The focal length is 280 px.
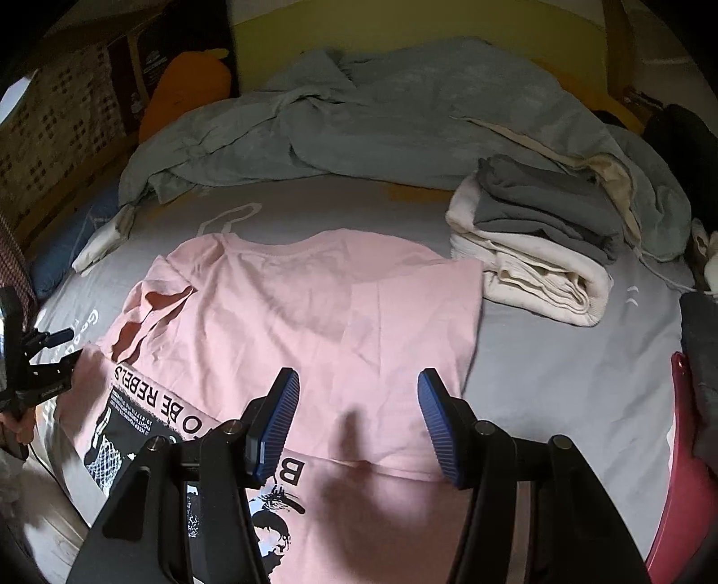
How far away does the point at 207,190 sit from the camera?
0.552 meters

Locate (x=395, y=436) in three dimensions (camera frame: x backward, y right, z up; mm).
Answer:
(-156, 22, -82)

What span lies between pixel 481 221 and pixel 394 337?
5.18 inches

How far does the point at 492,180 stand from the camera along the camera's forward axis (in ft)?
0.677

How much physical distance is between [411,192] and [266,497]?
40.8cm

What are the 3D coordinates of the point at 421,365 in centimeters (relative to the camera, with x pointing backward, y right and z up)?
(-18.6, 4.3, -4.3)

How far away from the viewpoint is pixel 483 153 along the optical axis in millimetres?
343

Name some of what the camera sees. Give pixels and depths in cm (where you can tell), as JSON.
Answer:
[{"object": "crumpled grey-green blanket", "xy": [382, 121], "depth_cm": 41.9}, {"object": "pink T-shirt", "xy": [313, 306], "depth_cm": 24.5}, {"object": "grey bedsheet", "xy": [560, 373], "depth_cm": 16.6}, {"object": "orange cushion", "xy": [188, 85]}]

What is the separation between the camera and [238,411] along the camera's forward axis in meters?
0.182

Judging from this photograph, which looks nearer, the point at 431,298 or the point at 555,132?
the point at 431,298

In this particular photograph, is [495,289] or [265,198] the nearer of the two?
[495,289]

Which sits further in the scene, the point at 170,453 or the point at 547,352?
the point at 547,352

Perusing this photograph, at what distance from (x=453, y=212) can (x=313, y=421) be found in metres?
0.224

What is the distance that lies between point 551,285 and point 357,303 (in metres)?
0.175

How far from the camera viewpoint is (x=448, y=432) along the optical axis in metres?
0.077

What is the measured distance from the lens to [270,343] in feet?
0.731

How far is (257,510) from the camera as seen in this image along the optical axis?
12.6 cm

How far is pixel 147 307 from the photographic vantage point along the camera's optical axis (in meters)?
0.257
